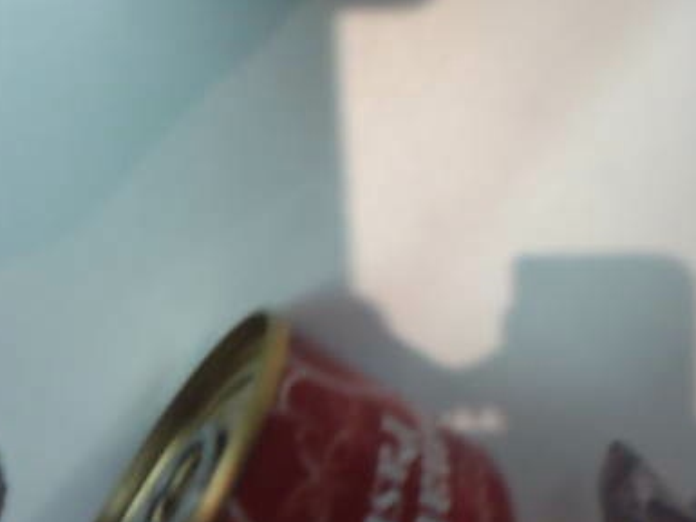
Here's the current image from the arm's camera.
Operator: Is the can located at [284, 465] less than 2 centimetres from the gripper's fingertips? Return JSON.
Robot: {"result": true}
